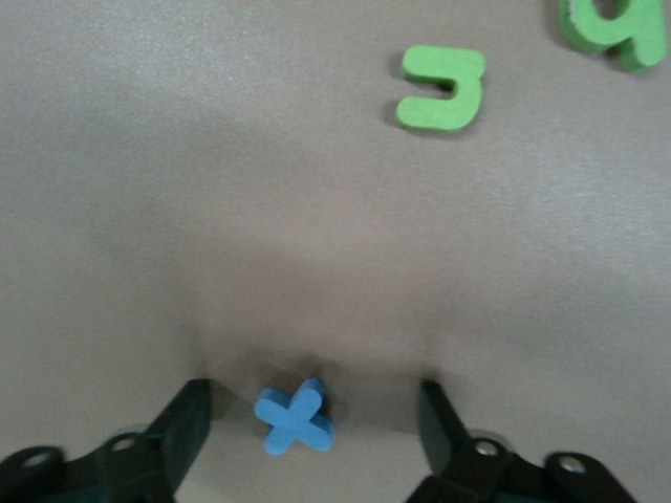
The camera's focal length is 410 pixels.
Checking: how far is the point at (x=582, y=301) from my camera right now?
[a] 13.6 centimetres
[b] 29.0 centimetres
[a] 13.6 centimetres
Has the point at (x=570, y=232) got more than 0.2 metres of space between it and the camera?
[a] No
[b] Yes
[a] No
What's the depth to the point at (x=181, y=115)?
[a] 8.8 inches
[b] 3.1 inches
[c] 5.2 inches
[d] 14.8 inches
[c] 5.2 inches
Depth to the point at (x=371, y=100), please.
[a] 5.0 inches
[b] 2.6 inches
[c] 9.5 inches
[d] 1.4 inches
[a] 5.0 inches
